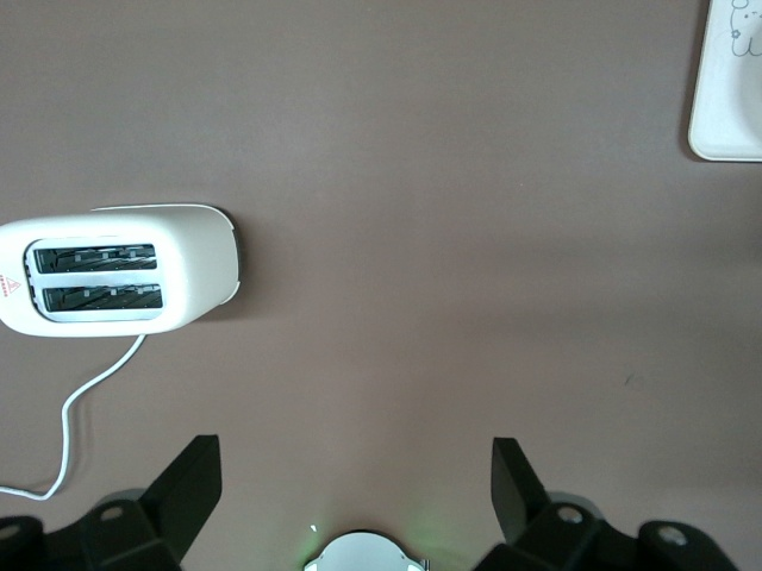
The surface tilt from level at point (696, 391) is 0°.
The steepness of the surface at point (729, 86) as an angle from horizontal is 1°.
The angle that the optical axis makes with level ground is 78°.
